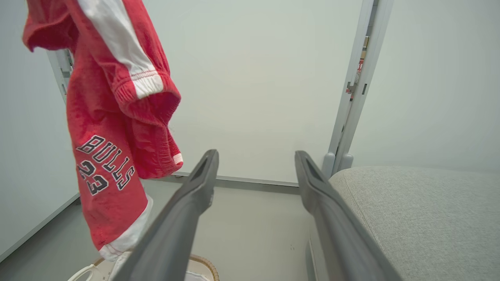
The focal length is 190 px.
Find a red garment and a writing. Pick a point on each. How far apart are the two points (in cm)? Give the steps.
Red garment: at (113, 128), depth ≈ 19.5 cm
Writing: at (104, 164), depth ≈ 19.1 cm
Offset in the image plane ≈ 3.7 cm
Depth offset = 19.5 - 19.1 = 0.4 cm
Total distance = √(offset in the image plane² + depth offset²) = √(3.7² + 0.4²) = 3.7 cm
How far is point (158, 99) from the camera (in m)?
0.193
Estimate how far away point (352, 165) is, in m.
0.750
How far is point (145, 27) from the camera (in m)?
0.161
